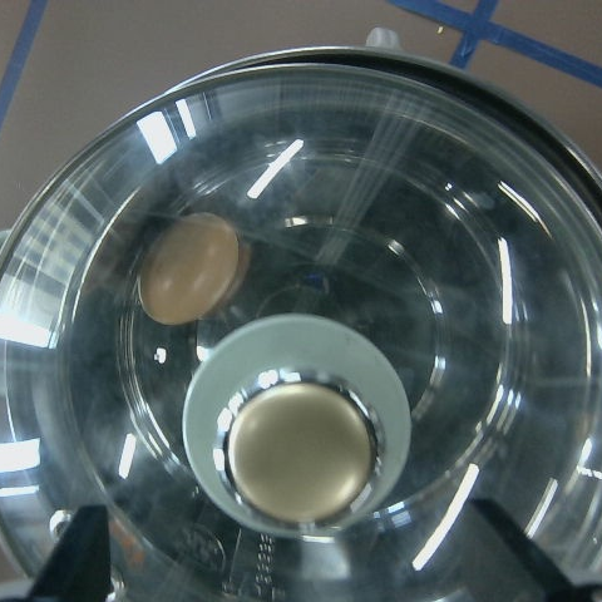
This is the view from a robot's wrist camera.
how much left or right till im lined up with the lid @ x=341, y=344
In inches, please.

0.6 in right.

